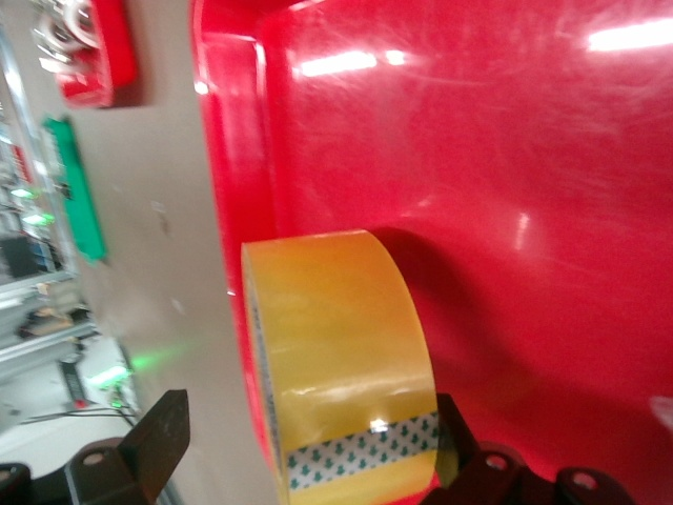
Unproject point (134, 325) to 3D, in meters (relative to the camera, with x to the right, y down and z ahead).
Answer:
(-0.430, 0.150, 0.848)

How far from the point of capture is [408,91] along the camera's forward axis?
152mm

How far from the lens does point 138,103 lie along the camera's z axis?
1.392 feet

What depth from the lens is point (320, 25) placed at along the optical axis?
17.9cm

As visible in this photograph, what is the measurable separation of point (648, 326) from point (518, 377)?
4.9 cm

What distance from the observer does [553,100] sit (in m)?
0.114

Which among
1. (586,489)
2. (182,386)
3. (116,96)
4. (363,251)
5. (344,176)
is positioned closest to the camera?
(586,489)

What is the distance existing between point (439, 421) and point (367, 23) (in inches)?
5.82

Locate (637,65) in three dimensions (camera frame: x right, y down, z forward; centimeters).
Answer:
(7.2, -4.5, 9.7)

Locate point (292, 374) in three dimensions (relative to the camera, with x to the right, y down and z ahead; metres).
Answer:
(-0.013, 0.034, 0.115)

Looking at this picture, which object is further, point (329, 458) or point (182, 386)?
point (182, 386)

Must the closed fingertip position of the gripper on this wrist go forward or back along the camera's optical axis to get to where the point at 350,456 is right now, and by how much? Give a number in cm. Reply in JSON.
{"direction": "back", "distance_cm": 4.6}

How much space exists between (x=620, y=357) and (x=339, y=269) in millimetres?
88

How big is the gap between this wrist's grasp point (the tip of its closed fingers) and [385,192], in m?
0.093

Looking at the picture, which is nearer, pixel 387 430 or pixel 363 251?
pixel 387 430

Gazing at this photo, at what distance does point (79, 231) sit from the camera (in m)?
0.984

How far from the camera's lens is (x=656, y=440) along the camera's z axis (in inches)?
4.58

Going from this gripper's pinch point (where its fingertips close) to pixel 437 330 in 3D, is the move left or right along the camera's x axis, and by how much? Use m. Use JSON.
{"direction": "right", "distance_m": 0.053}

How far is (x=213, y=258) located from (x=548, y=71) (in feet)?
1.035

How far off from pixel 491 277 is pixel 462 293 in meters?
0.016

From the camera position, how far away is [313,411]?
0.114 metres

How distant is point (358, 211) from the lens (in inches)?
7.63

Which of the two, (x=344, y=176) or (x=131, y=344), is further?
(x=131, y=344)

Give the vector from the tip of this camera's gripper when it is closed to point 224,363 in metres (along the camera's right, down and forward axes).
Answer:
(-0.111, 0.057, 0.268)

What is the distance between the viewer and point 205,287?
41.3 centimetres

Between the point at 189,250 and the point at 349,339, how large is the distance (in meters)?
0.340

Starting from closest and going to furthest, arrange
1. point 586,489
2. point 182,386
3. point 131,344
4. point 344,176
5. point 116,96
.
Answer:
point 586,489 → point 344,176 → point 116,96 → point 182,386 → point 131,344
